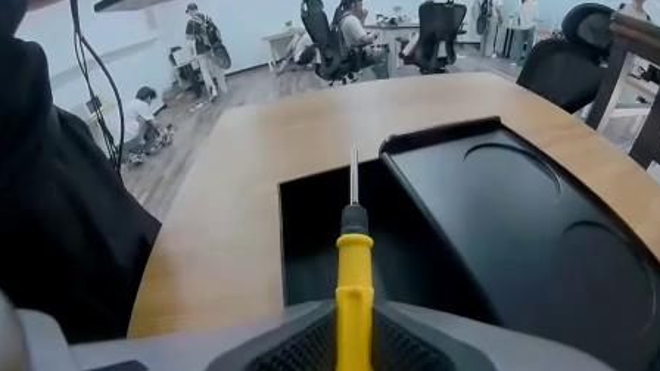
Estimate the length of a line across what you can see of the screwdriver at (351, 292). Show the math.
True size ≈ 1.9 cm
Opposite edges: (336, 292), (373, 292)
Size in pixels = 373 − 336 = 37 px
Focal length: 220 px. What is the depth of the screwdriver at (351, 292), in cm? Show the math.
Distance = focal length × true size ÷ size in pixels = 220 × 1.9 ÷ 37 = 11.3 cm
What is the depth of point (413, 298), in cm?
16.2
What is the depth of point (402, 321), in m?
0.08
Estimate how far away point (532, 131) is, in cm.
33.4
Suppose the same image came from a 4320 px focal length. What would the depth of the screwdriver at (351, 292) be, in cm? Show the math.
Distance = focal length × true size ÷ size in pixels = 4320 × 1.9 ÷ 37 = 221.8 cm
